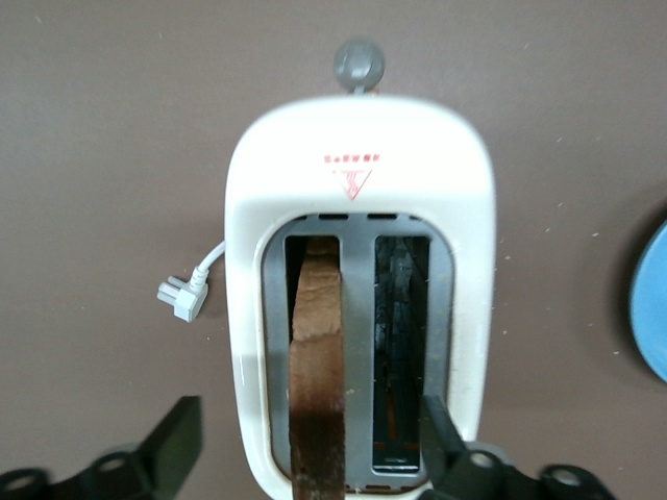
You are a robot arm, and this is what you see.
Operator: distance from the surface at (74, 382) to the surface at (180, 260)? A rough figure will do. Spell it out.
Robot: eighteen centimetres
Operator: What depth would a depth sensor at the camera report for the surface at (186, 321)? A rough figure will do. Spell it out.
Robot: thirty-seven centimetres
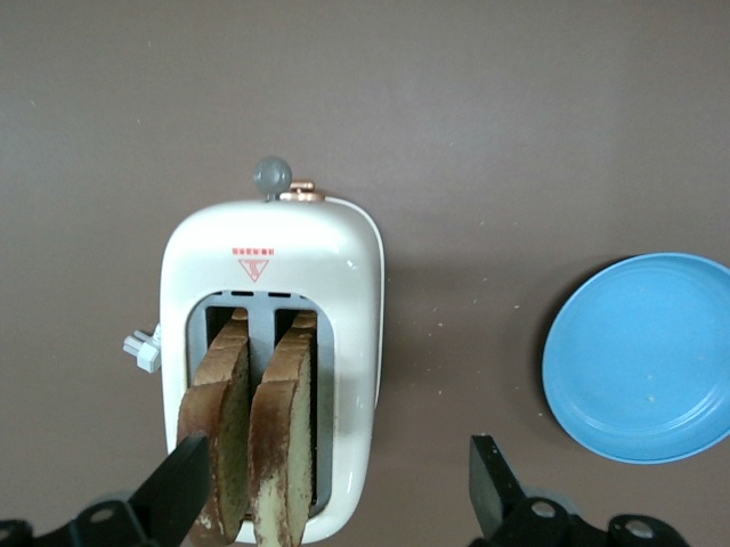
Operator: distance from the surface at (115, 209) to the surface at (267, 463)? A rough figure will do. Spell it out.
Robot: thirty-two centimetres
Operator: What depth would a depth sensor at the camera report for the surface at (267, 463)? A rough figure will do. Spell it out.
Robot: twenty centimetres
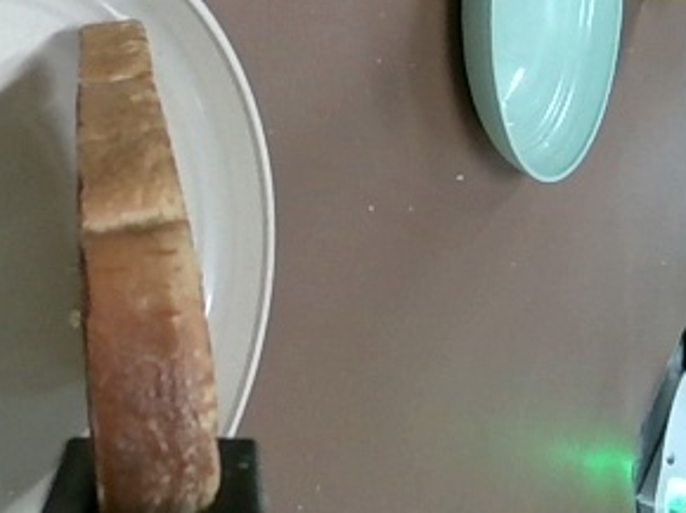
Operator: distance from the surface at (597, 275) to the surface at (88, 216)? A rough figure will do. Spell it out.
Robot: sixty-one centimetres
Operator: What depth would a depth sensor at the camera report for the surface at (128, 391)? A rough figure will do. Spell it out.
Robot: fourteen centimetres
